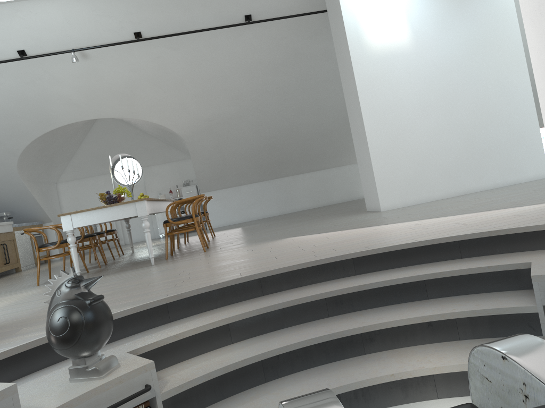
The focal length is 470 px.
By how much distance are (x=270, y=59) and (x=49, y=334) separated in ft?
24.4

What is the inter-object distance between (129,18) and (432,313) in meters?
6.84

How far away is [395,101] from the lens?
22.6 ft

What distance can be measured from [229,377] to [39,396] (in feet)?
3.18

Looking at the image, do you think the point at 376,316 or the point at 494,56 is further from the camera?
the point at 494,56

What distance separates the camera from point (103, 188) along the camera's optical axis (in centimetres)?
1211

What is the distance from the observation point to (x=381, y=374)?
101 inches

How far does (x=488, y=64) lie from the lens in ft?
23.2

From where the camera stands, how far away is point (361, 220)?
6048 millimetres

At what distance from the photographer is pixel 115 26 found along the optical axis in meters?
7.76

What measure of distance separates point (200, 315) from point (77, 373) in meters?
1.04

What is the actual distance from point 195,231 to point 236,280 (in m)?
8.46

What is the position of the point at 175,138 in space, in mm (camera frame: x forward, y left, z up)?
(10525, 2155, 1151)

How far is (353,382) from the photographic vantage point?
2.53 metres

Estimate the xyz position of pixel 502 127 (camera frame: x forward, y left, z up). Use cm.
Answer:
(705, -344, 94)

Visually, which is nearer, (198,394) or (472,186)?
(198,394)

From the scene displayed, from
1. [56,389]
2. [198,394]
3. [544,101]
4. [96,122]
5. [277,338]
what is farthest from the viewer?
[96,122]

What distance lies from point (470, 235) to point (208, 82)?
666cm

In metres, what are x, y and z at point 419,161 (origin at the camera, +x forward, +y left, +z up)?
(6.91, -2.15, 0.42)

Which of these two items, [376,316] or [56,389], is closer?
[56,389]

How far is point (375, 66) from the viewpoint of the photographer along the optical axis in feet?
22.6

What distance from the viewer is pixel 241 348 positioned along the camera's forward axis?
9.61 feet

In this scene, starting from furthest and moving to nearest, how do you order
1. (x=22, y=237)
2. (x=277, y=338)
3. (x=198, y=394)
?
(x=22, y=237) > (x=277, y=338) > (x=198, y=394)
